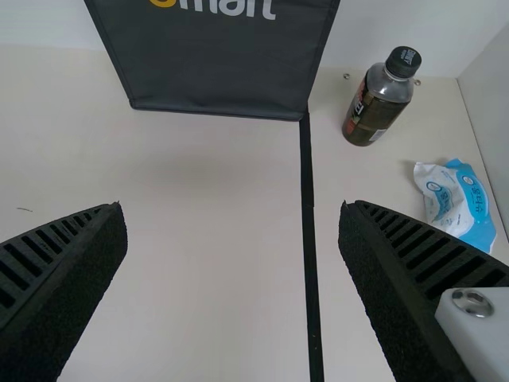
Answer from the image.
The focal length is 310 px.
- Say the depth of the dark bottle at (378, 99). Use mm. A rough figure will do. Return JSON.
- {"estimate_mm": 423}
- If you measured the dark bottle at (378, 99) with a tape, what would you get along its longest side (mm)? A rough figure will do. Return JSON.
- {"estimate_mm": 167}
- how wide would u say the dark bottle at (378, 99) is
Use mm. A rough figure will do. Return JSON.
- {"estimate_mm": 69}
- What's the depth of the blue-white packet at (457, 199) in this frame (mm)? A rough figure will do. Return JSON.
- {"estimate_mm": 426}
